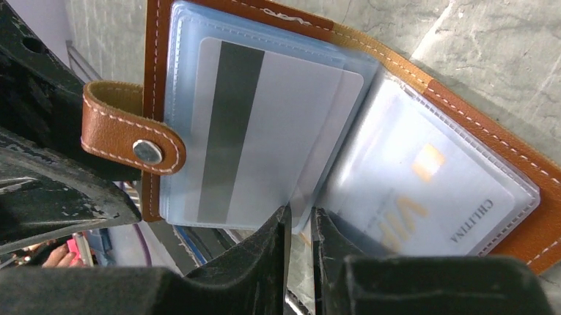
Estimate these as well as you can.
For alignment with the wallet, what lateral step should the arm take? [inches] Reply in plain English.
2.1 inches to the left, roughly.
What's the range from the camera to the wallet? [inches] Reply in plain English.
It's roughly 4.0 inches from the lens.
